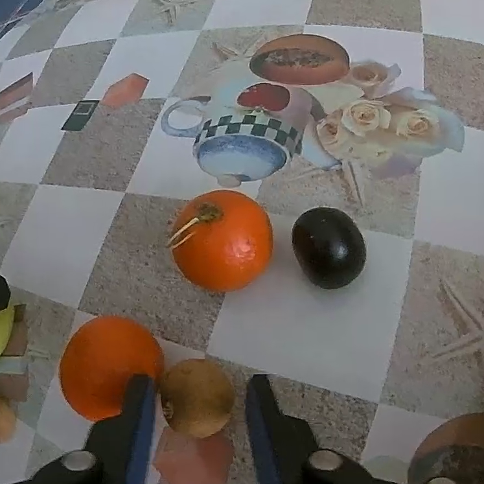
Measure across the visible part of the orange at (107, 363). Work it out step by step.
Actual size ≈ 3.9 cm
Edge pixels: (65, 397), (148, 330)
Size in pixels = sqrt((148 - 65)^2 + (397 - 330)^2) = 107 px
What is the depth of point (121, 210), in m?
0.189
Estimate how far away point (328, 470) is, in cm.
7.2
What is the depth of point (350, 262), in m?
0.124
